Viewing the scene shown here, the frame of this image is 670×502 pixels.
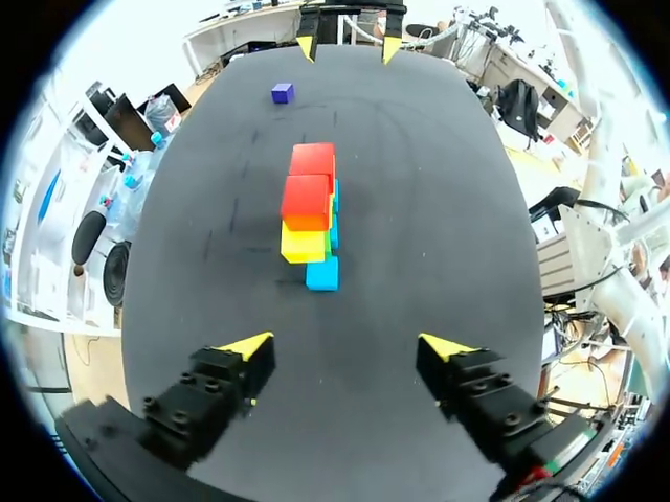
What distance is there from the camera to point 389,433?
19.4 centimetres

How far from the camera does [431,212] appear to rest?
27.0 centimetres

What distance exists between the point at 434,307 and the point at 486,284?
8.4cm

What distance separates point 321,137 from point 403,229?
186 millimetres

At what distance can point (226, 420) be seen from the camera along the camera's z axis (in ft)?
0.170

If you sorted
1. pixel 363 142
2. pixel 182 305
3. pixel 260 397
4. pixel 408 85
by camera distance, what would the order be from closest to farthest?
pixel 260 397, pixel 182 305, pixel 363 142, pixel 408 85

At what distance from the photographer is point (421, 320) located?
0.763 ft

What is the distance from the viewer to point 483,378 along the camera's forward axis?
60 millimetres

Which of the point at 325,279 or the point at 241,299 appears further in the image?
the point at 241,299

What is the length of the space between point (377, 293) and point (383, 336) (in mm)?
49

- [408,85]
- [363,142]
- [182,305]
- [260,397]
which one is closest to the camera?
[260,397]

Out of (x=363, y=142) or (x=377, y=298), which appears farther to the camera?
(x=363, y=142)

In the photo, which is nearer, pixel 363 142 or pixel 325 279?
pixel 325 279

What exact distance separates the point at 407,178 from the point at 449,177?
0.230 feet

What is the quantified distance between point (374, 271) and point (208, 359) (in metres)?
0.201

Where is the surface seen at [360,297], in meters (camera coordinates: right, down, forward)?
(0.017, 0.046, 0.239)

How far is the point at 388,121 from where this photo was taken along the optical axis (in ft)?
1.036

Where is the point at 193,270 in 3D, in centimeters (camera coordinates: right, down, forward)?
(-19.9, 1.9, 24.0)

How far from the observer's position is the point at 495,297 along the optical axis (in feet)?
0.789

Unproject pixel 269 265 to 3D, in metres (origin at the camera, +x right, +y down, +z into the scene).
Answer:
(-0.087, 0.011, 0.246)

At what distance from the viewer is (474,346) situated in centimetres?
22.3

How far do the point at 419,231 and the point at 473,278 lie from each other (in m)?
0.095

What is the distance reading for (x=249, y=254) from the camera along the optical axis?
0.248m
